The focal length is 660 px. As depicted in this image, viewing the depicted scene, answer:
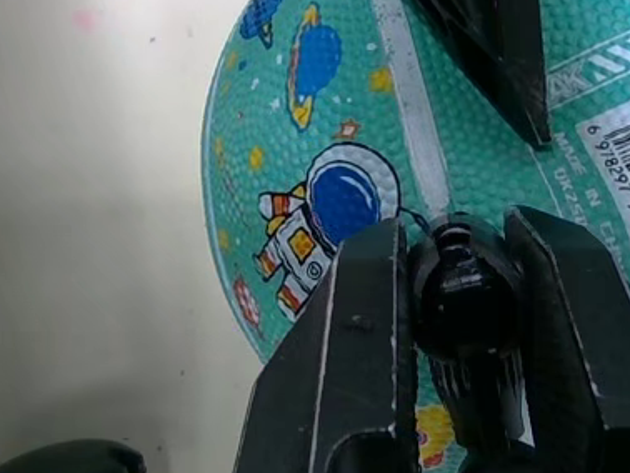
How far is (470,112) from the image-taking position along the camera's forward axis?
103mm

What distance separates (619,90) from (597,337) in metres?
0.052

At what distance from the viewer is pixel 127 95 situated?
19.8 centimetres

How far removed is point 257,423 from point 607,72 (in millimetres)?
77

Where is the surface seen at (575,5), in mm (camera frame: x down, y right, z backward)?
(-38, 43, -102)

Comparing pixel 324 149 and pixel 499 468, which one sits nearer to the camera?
pixel 499 468

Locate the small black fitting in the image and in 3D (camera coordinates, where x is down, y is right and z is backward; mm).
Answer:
(467, 288), at (7, 20, -84)

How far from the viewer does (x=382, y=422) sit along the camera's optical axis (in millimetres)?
61

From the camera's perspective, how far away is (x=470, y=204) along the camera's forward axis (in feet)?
0.338

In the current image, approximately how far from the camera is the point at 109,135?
0.637 ft

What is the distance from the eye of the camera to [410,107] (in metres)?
0.107

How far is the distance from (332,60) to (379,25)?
1.0 centimetres

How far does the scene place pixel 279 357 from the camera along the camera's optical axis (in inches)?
2.76

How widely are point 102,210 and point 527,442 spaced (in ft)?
0.459

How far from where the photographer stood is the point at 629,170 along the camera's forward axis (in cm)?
9.8

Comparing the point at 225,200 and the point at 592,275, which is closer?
the point at 592,275

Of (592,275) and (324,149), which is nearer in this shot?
(592,275)

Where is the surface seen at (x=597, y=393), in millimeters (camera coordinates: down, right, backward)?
(15, 27, -60)
